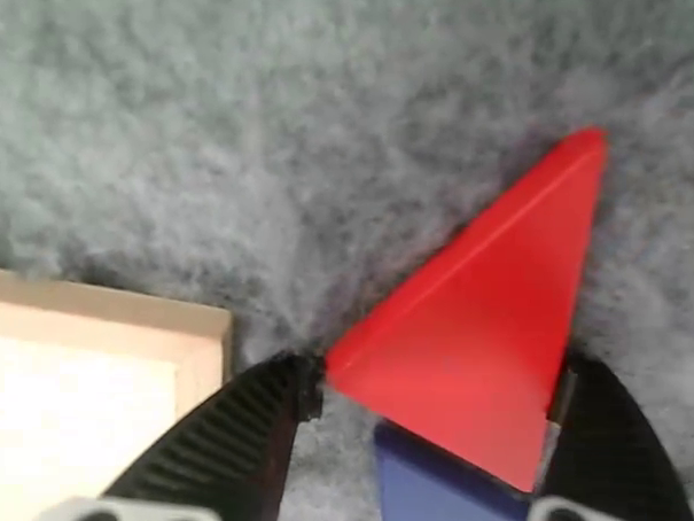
The range from the camera to pixel <187, 311> is 12.6 cm.
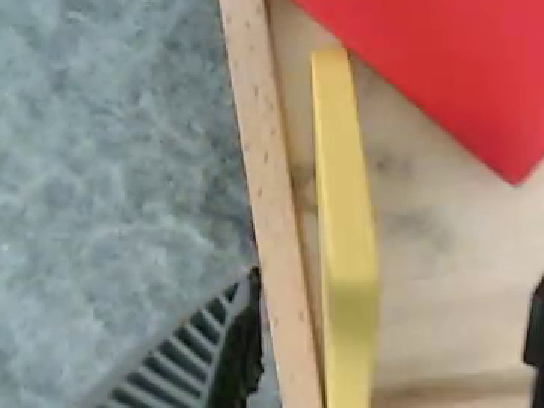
The range from the camera to pixel <21, 23> is 15.7 cm.
